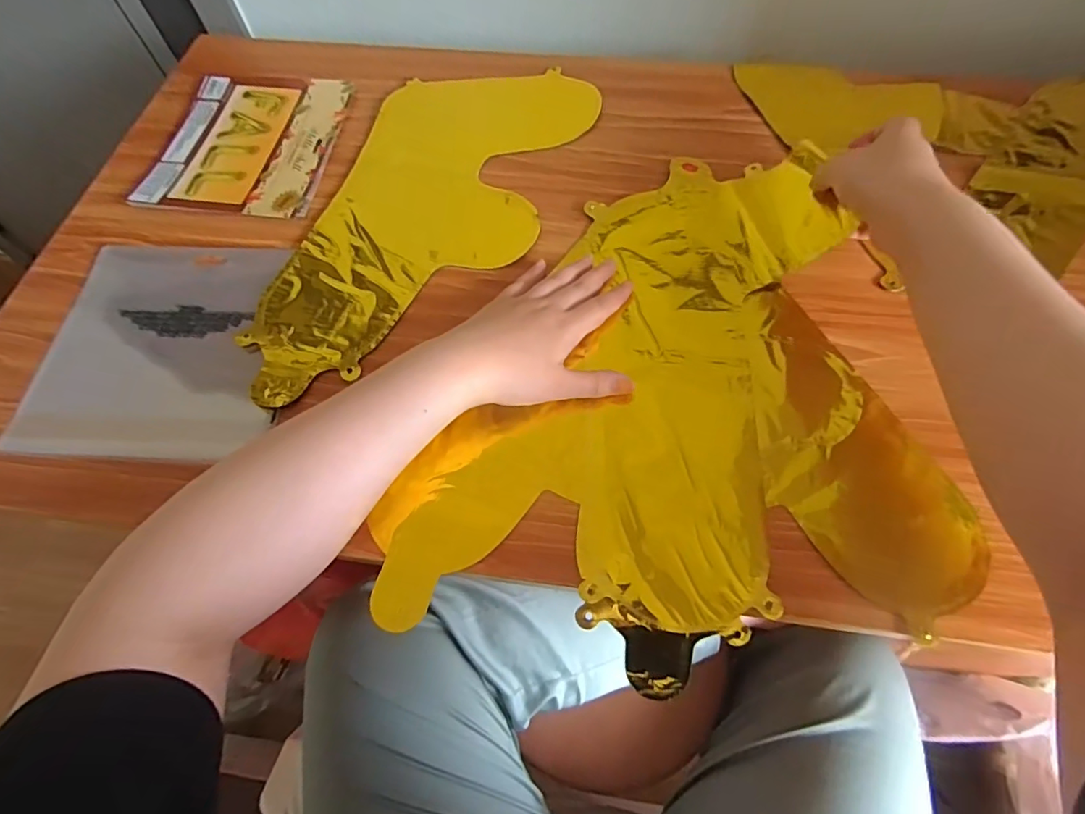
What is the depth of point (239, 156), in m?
0.510
